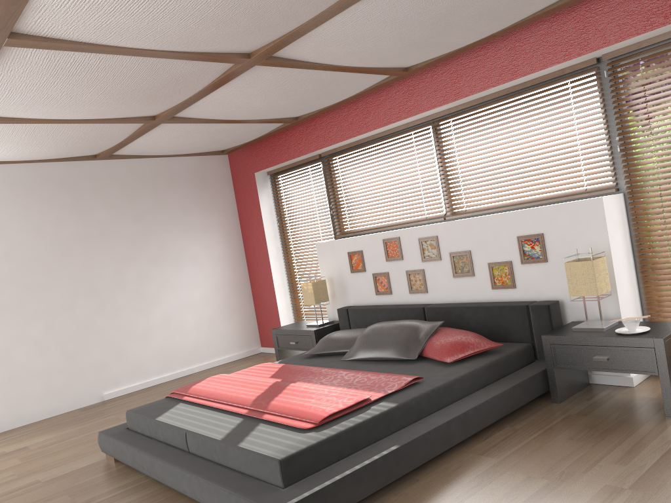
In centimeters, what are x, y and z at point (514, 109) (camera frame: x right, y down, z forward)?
(133, -107, 434)

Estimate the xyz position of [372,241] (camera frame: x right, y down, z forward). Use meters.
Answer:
(0.33, -0.09, 5.20)

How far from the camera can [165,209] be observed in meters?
6.42

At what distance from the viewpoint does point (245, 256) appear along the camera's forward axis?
702 centimetres

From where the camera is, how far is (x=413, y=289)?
491 centimetres

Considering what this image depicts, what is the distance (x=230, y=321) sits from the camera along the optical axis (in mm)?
6814

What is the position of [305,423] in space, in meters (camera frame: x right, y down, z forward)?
(-0.15, 0.87, 2.93)

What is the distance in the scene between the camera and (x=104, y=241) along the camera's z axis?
5963 millimetres

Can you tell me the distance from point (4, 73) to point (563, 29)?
10.8 ft

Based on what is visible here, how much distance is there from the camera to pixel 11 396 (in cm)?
530

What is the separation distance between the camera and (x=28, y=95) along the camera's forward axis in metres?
3.37

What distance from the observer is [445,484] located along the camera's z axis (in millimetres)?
2725

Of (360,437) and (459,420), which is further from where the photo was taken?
(459,420)

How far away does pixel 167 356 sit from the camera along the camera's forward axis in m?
6.29

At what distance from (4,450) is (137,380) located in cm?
158

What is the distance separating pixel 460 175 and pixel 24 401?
14.5 ft

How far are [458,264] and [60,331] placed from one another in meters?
3.84

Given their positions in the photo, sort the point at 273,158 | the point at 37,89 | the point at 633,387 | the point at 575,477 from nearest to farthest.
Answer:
the point at 575,477 → the point at 37,89 → the point at 633,387 → the point at 273,158

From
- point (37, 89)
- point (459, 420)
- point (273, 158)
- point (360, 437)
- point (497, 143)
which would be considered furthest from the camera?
point (273, 158)

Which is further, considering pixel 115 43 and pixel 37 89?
pixel 37 89

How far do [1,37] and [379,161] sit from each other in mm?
3361

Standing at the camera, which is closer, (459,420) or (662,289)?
(459,420)

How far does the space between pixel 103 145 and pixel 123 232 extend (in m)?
1.29
